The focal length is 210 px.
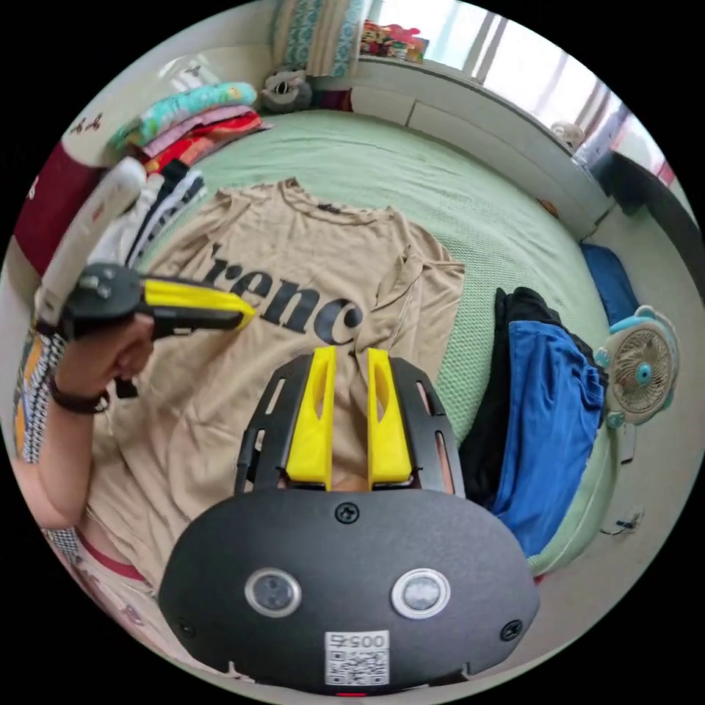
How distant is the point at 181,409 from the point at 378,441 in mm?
240

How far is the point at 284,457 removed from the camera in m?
0.064

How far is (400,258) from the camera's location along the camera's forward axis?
291 mm

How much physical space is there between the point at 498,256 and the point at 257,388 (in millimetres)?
494

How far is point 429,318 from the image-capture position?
0.259 meters

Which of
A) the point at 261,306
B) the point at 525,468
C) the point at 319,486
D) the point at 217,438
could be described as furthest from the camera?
the point at 261,306

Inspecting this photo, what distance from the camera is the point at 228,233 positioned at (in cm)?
26.0

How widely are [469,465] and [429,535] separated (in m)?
0.195

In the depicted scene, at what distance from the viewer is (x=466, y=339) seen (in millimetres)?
261

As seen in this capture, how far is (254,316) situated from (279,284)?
5.4 cm

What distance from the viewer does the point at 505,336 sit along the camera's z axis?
0.755 ft

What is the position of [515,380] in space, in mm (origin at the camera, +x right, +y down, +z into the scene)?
(175, 25, 185)

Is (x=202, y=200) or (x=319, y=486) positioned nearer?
(x=319, y=486)

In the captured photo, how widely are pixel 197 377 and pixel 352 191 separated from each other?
41.9 cm

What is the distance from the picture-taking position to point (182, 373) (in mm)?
199

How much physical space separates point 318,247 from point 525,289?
31.0 centimetres

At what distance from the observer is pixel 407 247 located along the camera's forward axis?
298mm

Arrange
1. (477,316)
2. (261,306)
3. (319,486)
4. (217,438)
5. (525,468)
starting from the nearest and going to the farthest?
1. (319,486)
2. (525,468)
3. (217,438)
4. (261,306)
5. (477,316)

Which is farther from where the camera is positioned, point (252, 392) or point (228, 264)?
point (228, 264)

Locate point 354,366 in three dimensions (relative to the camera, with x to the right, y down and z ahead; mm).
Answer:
(-1, 11, 233)

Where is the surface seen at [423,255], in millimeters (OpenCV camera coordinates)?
(110, -165, 301)

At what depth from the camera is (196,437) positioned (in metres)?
0.176
